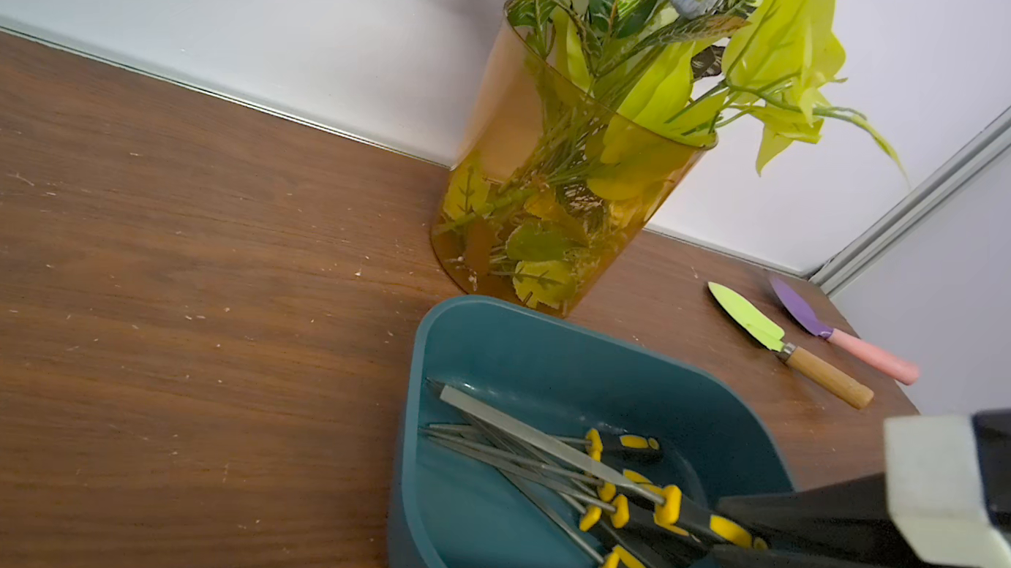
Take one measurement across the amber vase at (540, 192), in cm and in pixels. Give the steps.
Actual size ≈ 14.0 cm
Endpoints: (465, 143), (625, 247)
Apparent size = √((625 - 465)² + (247 - 143)²) = 191 px
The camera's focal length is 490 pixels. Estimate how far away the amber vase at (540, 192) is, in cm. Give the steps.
Distance from the camera = focal length × actual size / apparent size = 490 × 14.0 / 191 = 35.9 cm
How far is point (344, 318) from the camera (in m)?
0.319
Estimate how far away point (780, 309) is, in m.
0.649
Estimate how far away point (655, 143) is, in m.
0.293
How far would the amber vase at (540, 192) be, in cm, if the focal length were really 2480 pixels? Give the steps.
Distance from the camera = focal length × actual size / apparent size = 2480 × 14.0 / 191 = 181.8 cm
